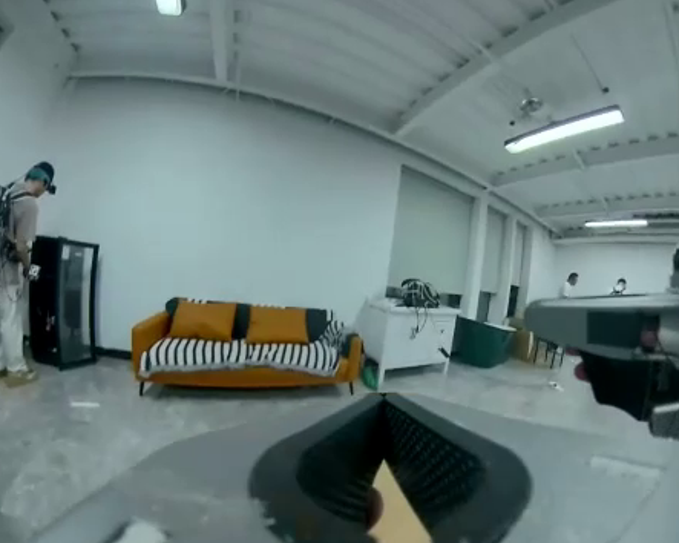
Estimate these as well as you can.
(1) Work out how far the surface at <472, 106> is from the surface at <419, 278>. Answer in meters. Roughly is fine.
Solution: 2.0 m
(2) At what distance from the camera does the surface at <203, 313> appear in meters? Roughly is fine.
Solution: 1.8 m
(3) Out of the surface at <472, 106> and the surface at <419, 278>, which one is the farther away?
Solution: the surface at <419, 278>
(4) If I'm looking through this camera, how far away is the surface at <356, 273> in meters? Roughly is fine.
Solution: 2.4 m
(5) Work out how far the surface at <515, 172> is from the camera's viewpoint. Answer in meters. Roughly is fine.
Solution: 2.5 m
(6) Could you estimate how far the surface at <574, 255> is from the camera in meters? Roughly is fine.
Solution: 3.3 m
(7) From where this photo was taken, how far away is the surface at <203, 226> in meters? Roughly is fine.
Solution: 1.9 m
